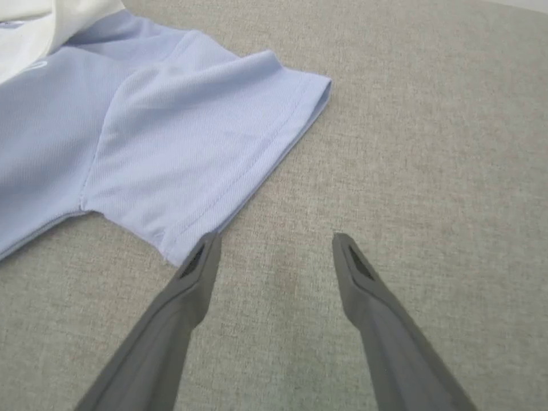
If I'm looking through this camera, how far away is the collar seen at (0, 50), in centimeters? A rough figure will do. The distance from the camera to the collar seen at (0, 50) is 19 cm.
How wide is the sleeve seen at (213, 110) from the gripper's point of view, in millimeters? Measured across, the sleeve seen at (213, 110) comes to 141 mm.
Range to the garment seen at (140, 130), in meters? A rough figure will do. The range from the camera to the garment seen at (140, 130) is 0.17 m.
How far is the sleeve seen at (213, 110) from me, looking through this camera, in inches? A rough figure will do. Seen from the camera, the sleeve seen at (213, 110) lies at a depth of 7 in.
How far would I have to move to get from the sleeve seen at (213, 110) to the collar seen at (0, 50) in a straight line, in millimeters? The distance separating the sleeve seen at (213, 110) and the collar seen at (0, 50) is roughly 162 mm.
